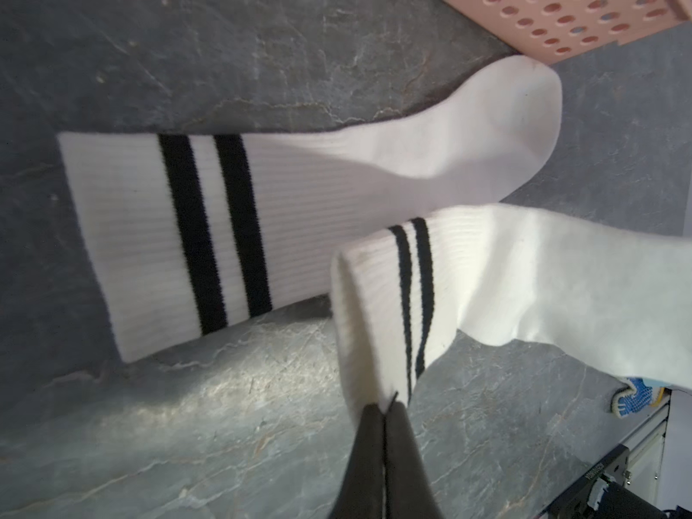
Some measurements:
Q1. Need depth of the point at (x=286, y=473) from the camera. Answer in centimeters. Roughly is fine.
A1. 15

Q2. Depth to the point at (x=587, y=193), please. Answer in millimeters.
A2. 257

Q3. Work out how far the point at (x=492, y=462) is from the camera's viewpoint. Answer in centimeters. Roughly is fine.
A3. 23

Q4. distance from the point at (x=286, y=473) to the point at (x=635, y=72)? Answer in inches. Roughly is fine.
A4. 18

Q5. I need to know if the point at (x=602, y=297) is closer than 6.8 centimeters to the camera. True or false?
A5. false

